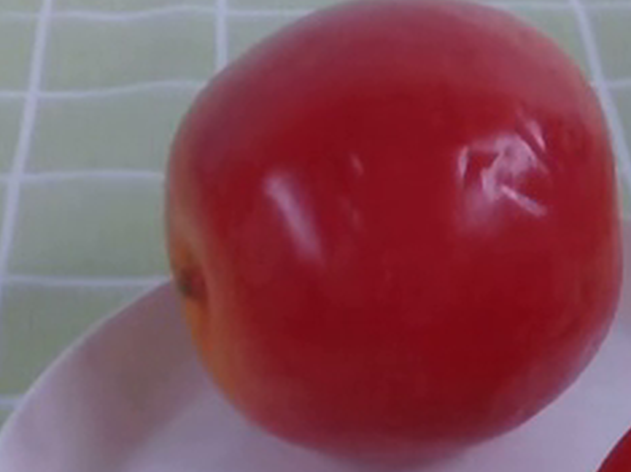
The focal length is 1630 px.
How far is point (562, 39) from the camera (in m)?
0.428
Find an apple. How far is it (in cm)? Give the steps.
Pixel: (395, 198)
Edges: (167, 251), (615, 201)
Apparent size = √((615 − 167)² + (251 − 201)²) = 451 px
True size ≈ 7.3 cm
Depth = focal length × true size ÷ apparent size = 1630 × 7.3 ÷ 451 = 26.4 cm
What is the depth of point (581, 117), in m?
0.259
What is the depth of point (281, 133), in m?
0.250
